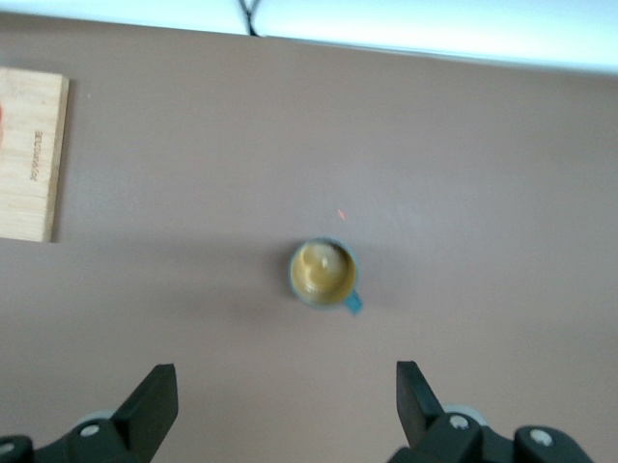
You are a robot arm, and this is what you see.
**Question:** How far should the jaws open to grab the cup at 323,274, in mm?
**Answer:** 93 mm

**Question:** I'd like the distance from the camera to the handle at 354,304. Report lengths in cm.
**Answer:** 52 cm

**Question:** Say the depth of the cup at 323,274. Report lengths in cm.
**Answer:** 52 cm

